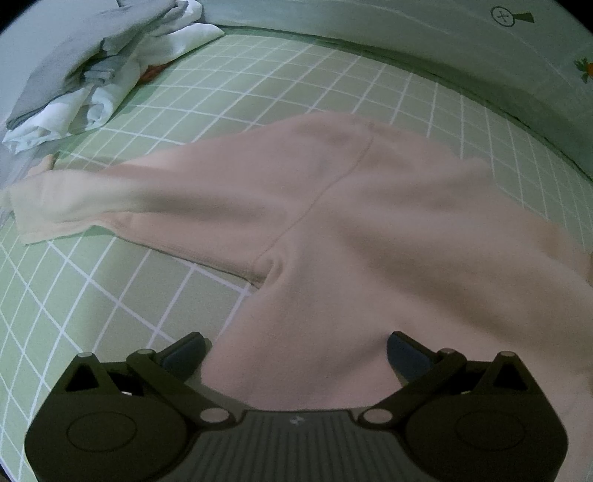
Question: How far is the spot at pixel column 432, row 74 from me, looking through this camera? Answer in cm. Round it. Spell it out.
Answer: twenty-nine centimetres

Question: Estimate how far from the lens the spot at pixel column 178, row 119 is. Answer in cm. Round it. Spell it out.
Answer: twenty-three centimetres

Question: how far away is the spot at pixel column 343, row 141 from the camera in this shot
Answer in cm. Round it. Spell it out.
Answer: twenty-two centimetres

